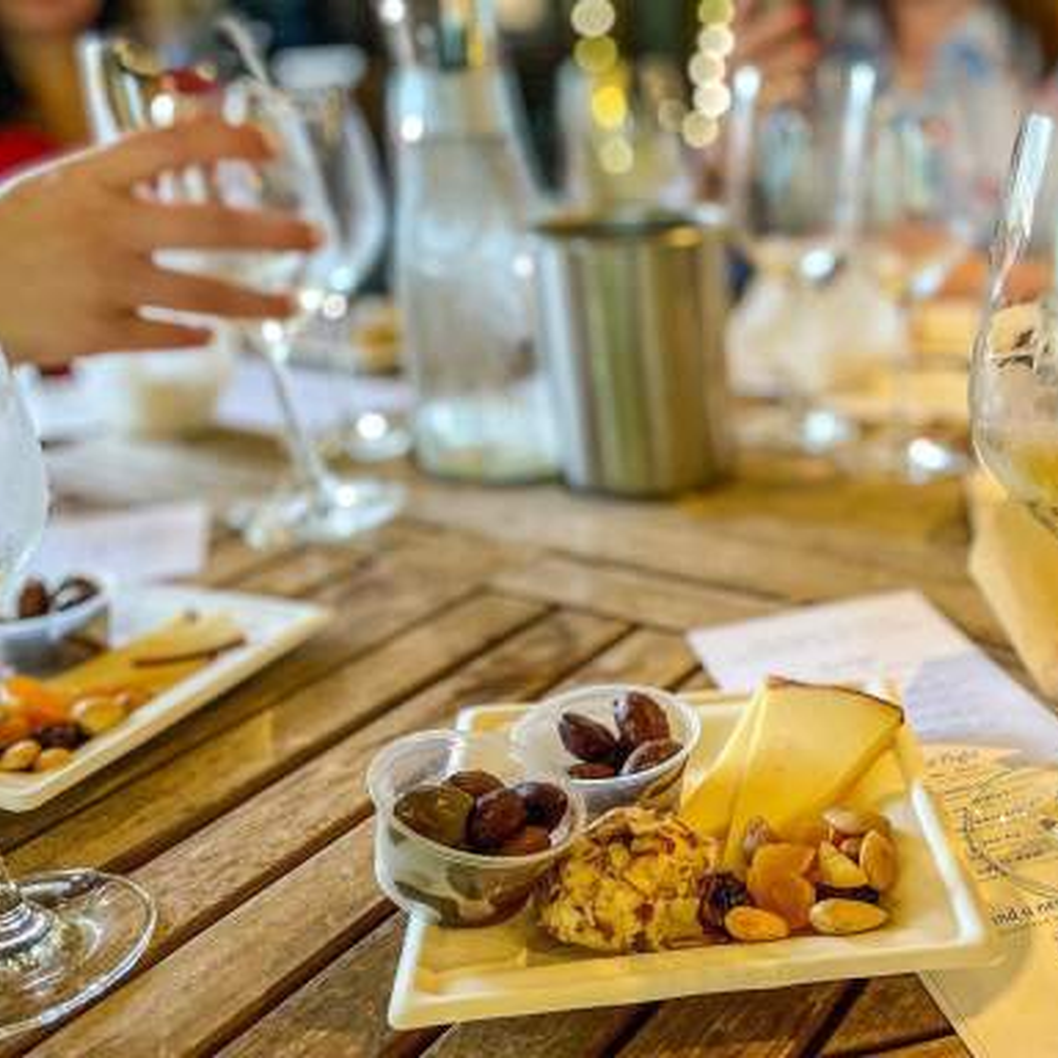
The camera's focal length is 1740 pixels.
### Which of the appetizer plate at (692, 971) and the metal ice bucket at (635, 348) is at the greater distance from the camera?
Probably the metal ice bucket.

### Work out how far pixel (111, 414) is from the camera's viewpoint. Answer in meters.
1.095 meters from the camera.

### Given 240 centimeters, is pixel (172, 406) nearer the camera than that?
Yes.

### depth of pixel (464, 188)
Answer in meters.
I'd estimate 0.937 meters.

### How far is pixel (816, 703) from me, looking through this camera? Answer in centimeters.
Depth: 56.5 centimeters.

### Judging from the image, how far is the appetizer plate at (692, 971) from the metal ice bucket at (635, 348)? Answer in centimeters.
About 46.2 centimeters, straight-line.

